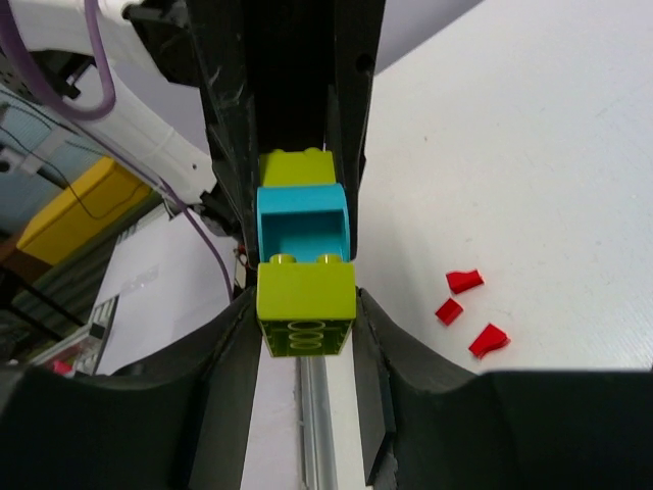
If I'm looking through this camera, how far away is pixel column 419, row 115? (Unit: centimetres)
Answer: Somewhere near 61.0 centimeters.
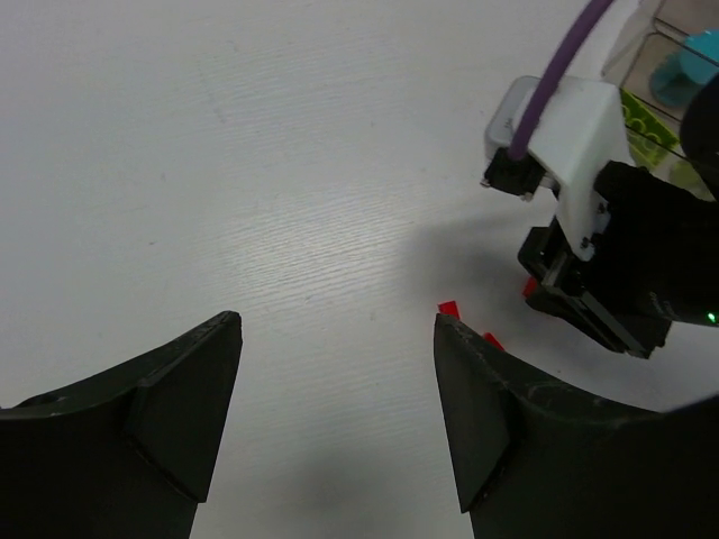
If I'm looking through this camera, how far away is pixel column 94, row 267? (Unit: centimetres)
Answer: Somewhere near 32.3 centimeters.
